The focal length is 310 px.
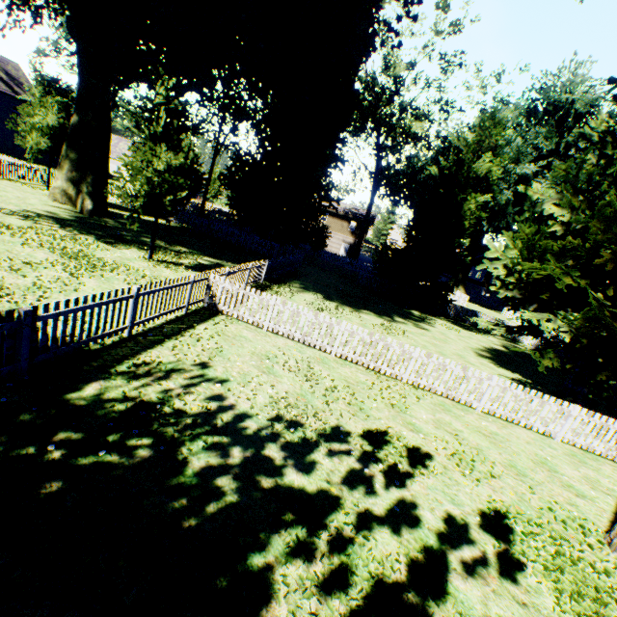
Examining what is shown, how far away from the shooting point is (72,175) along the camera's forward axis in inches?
786

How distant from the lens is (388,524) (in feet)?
15.9

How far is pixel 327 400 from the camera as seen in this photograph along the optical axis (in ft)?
25.2

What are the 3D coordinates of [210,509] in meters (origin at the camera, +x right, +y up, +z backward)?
(-1.33, -2.74, -4.20)

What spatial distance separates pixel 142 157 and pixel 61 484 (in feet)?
42.5

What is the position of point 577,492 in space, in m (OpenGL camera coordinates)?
(6.46, -4.40, -7.40)

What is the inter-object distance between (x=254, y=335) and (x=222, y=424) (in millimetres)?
4488

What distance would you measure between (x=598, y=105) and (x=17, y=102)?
221 ft

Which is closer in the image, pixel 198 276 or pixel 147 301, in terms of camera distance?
pixel 147 301

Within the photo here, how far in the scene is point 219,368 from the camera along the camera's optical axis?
299 inches

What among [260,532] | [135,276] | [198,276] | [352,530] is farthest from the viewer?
[135,276]

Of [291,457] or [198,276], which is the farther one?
[198,276]

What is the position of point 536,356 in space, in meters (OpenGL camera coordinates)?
(8.27, -1.73, -11.19)

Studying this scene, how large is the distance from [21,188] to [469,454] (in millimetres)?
29864

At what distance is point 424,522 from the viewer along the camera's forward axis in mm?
5133

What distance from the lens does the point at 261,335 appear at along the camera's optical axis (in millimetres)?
10297

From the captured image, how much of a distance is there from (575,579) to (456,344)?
45.6 ft

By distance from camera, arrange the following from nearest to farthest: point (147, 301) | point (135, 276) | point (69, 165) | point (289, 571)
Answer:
1. point (289, 571)
2. point (147, 301)
3. point (135, 276)
4. point (69, 165)

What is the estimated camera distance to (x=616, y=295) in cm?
1091

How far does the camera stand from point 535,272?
1277 centimetres

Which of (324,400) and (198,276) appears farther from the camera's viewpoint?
(198,276)

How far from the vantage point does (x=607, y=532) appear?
19.9ft

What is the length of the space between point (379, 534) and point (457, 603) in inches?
46.0
